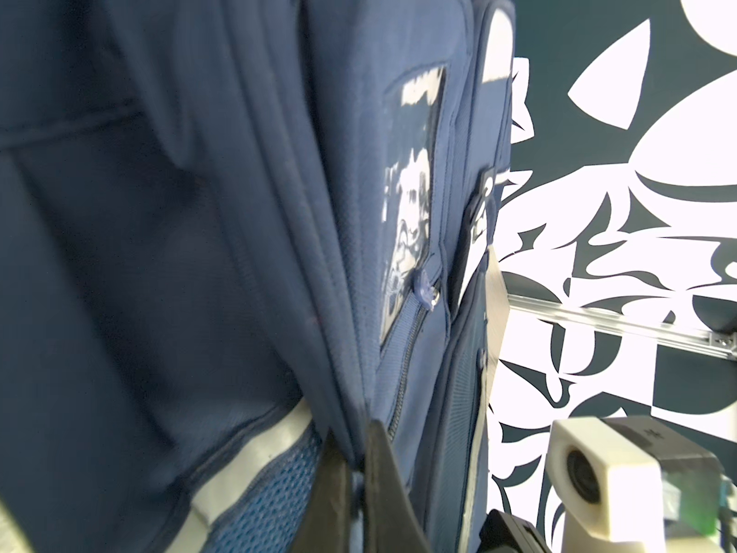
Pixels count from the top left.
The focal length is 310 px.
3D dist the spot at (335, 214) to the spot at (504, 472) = 87.8 centimeters
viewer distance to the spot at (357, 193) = 6.6 centimeters
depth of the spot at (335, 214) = 6.7 centimeters
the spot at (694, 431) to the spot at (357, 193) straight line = 92.0 centimeters
